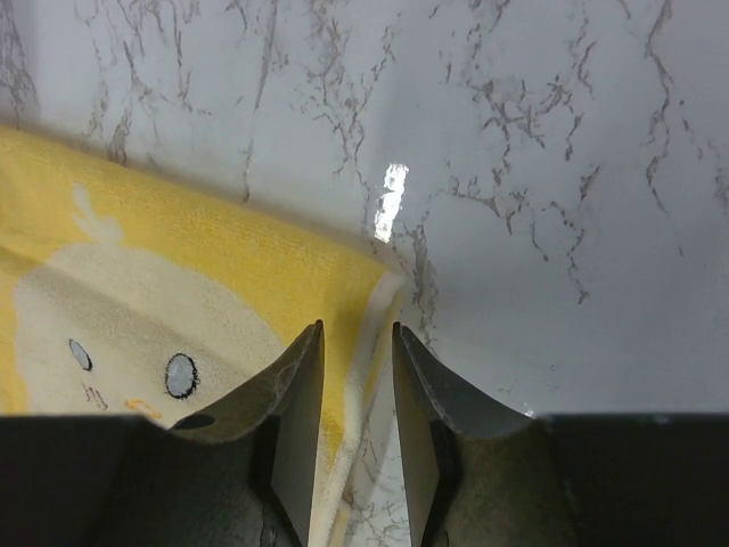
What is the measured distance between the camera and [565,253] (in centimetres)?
13.3

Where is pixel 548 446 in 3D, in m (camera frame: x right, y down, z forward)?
(0.015, 0.013, 0.035)

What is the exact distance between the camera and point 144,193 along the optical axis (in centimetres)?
18.4

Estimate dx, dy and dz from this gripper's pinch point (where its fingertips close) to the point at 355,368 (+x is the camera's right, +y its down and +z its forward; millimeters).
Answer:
(0, 13, 11)

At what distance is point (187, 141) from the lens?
18.4 cm

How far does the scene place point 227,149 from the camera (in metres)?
0.176

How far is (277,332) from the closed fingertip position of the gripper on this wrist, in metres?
0.041

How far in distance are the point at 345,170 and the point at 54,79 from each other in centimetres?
15.9

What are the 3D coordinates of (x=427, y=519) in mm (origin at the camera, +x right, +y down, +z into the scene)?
(11, 41, 75)

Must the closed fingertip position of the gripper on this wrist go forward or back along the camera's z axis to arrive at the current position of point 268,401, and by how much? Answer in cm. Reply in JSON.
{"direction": "back", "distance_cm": 6.4}

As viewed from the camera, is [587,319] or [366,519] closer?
[587,319]

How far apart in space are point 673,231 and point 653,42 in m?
0.049

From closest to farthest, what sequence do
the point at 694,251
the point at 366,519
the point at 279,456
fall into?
the point at 279,456
the point at 694,251
the point at 366,519

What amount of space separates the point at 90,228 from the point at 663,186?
0.226m

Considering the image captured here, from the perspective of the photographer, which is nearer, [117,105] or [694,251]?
[694,251]

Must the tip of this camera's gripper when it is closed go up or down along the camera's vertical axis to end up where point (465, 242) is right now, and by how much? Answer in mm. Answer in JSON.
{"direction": "up", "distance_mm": 31}

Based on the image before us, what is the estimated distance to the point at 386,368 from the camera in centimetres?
16.9

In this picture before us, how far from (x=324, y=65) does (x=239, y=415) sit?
0.397 feet

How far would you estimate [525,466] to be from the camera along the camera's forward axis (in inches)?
1.56

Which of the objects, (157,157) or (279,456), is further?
(157,157)

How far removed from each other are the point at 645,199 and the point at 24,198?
26.6cm

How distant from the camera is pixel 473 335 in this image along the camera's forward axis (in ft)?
0.499

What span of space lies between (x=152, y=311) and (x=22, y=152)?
9.9 centimetres

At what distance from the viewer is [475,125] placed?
0.445 ft

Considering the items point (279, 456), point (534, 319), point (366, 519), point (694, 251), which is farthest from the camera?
point (366, 519)

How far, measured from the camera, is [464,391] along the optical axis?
0.296 ft

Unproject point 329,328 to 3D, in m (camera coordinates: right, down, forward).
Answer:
(-0.012, 0.020, 0.162)
